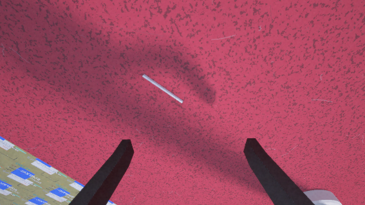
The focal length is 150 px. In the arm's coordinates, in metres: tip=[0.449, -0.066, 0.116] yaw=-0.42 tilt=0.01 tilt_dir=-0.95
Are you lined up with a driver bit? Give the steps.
Driver bit: pixel (162, 88)
Spot straight below the gripper: (187, 112)
Error right in the image: about -0.025 m
Error up in the image: about 0.035 m
Image right, in the arm's axes = (cos(yaw), sin(yaw)) = (cos(-0.42), sin(-0.42)) = (0.913, -0.408)
Image up, in the arm's axes = (-sin(yaw), cos(yaw)) = (0.408, 0.913)
Move = error right * image right + error up * image up = -0.025 * (0.913, -0.408) + 0.035 * (0.408, 0.913) = (-0.009, 0.042) m
Target = tip + move = (0.449, -0.066) + (-0.009, 0.042) = (0.440, -0.024) m
Length of the move = sqrt((-0.009)^2 + 0.042^2) = 0.043 m
Lined up (within 0.02 m)? 0.043 >= 0.02, so no
